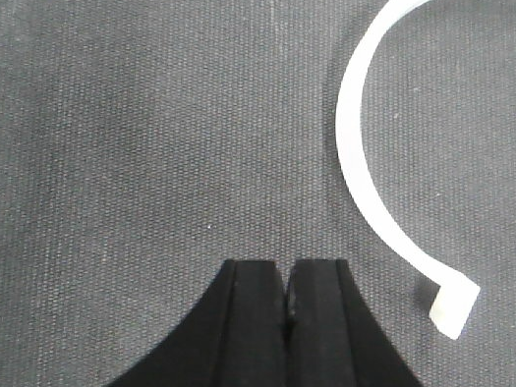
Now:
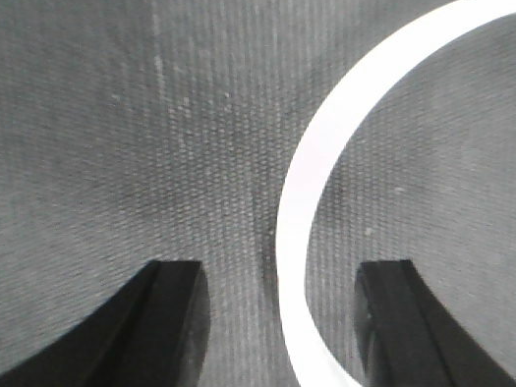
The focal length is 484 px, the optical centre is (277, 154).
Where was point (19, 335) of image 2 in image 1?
[170, 139]
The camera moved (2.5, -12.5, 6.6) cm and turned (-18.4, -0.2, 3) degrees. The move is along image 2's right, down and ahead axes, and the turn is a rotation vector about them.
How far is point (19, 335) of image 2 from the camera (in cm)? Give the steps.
Same point in image 1: (170, 139)
Lens distortion: small
With the camera's turn undone = (170, 139) rotated by (18.4, 0.2, -3) degrees = (160, -18)
Parallax in y = -18 - 335 = -353 px
Pixels from centre = -18 - 154 = -172 px
Depth = (focal length × move down - pixels from centre × move ahead) / parallax = (484 × (-12.5) - (-172) × 6.6) / (-353) = (-6050 - (-1135.2)) / (-353) = -4914.8 / (-353) = 13.9 cm
